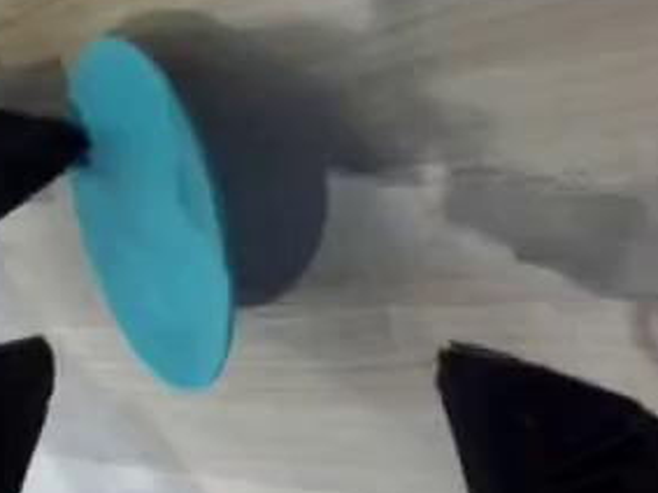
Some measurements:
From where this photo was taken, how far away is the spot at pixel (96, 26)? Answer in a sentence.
The spot at pixel (96, 26) has a depth from the camera of 26.8 centimeters.
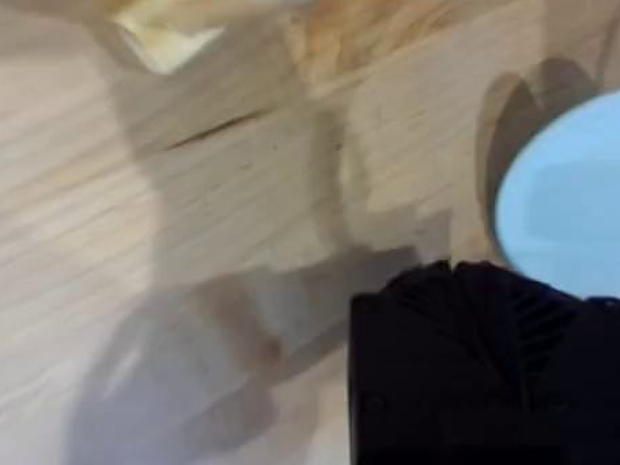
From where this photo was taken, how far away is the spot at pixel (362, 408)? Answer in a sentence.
The spot at pixel (362, 408) has a depth from the camera of 12.6 centimeters.
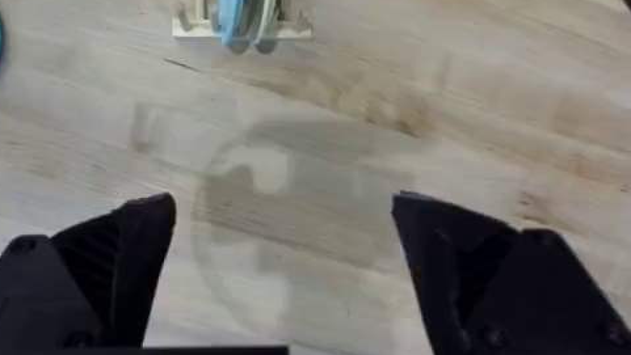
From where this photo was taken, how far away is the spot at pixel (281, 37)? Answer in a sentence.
The spot at pixel (281, 37) has a depth from the camera of 43.5 centimeters.
